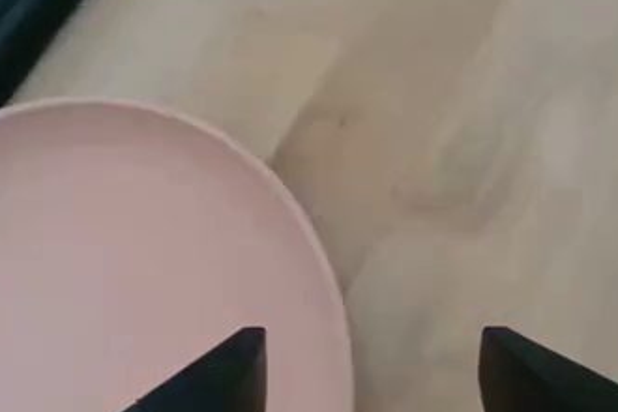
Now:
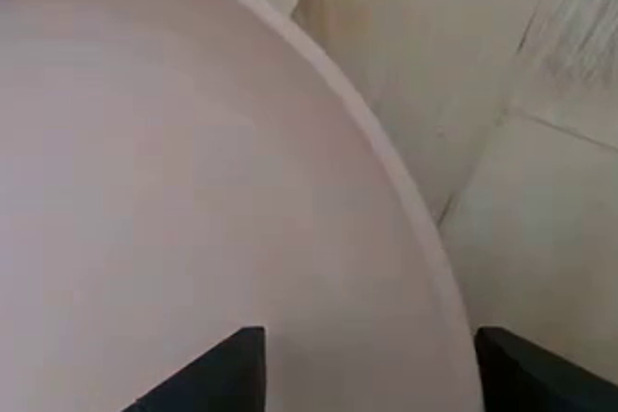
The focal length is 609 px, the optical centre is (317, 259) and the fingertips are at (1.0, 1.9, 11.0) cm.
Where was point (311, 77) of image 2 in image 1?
[280, 200]
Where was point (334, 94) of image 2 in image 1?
[291, 210]
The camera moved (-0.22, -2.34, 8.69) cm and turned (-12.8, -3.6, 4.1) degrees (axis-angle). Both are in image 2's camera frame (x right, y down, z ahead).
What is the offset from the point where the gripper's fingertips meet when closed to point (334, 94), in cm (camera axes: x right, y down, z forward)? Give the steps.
Match in image 1: (291, 210)
Lens distortion: too large to triangulate
Depth ≈ 10.0 cm
Right of the camera = (x - centre x) × depth / focal length = (334 - 317) × 10.0 / 609 = 0.3 cm
Down from the camera = (y - centre y) × depth / focal length = (94 - 259) × 10.0 / 609 = -2.7 cm
From the fingertips = (right, down, depth) - fingertips = (0.3, -2.7, 10.0) - (1.0, 1.9, 11.0) = (-0.7, -4.6, -1.0) cm
If I closed now, would that point be between the fingertips? no
